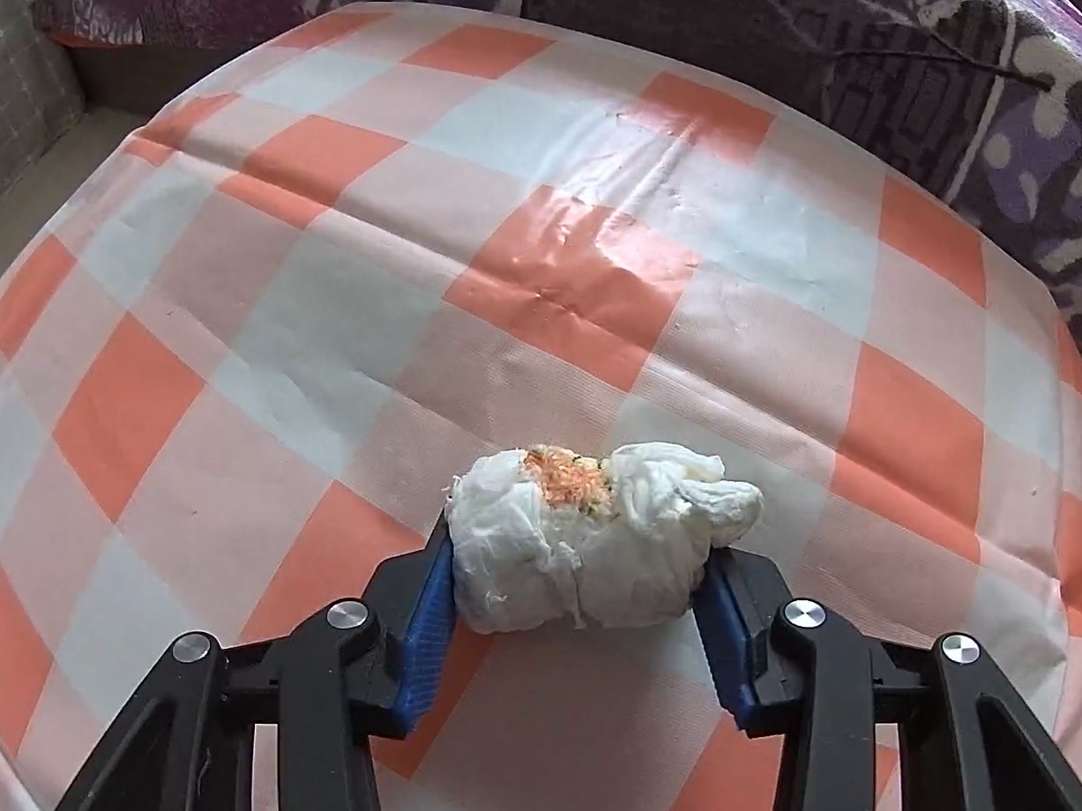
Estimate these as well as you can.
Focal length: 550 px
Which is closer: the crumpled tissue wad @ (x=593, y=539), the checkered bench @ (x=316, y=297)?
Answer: the crumpled tissue wad
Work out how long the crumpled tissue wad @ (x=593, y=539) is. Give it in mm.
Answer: 54 millimetres
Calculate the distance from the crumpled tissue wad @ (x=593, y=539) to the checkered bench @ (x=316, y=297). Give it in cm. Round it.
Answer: 11 centimetres
